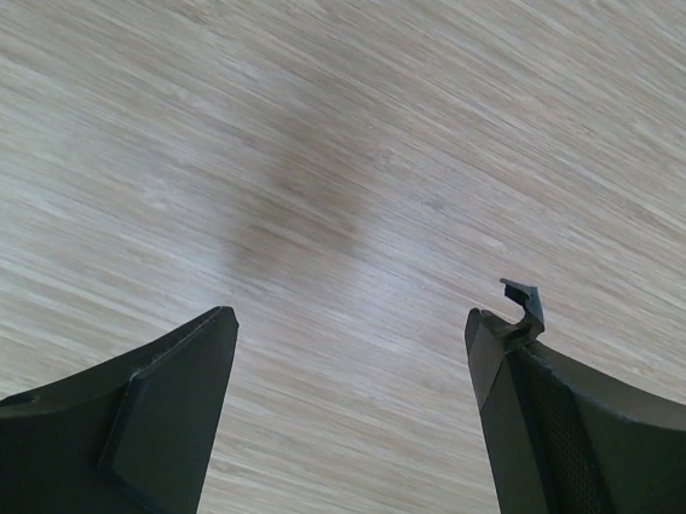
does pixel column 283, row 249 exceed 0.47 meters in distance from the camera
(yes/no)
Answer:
no
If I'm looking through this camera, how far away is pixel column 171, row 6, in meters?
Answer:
About 0.212 meters from the camera.
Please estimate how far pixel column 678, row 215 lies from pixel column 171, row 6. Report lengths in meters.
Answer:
About 0.285 meters apart.
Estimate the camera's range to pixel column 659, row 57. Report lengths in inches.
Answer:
9.5 inches, roughly.
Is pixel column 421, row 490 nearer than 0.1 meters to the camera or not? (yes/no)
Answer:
no
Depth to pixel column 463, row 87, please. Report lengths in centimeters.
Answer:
Maybe 23.4 centimeters.
